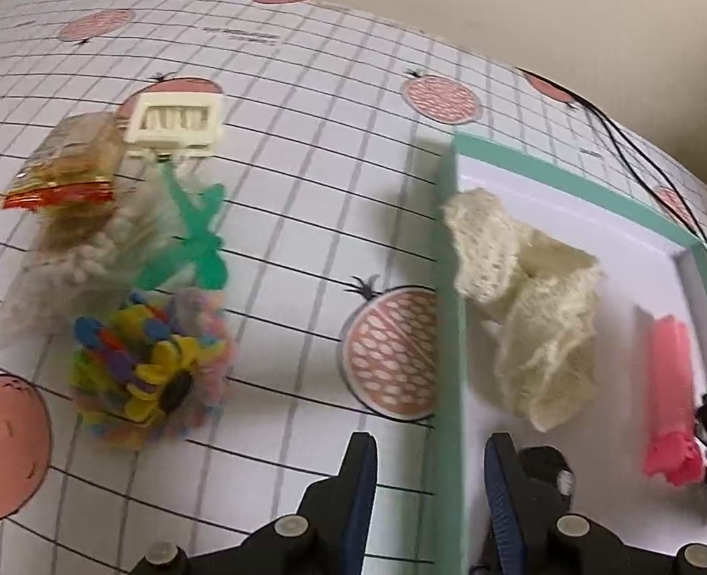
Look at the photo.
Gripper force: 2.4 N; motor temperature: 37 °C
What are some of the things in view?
Cloth, tray, pink item, yellow flower, cables, small packet
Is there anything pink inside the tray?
Yes, there is a pink object inside the tray.
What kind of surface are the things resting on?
They are on a white surface with a grid pattern and printed pomegranates.
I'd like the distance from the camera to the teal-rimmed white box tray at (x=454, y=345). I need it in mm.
roughly 171 millimetres
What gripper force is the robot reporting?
The gripper force is 2.4 N.
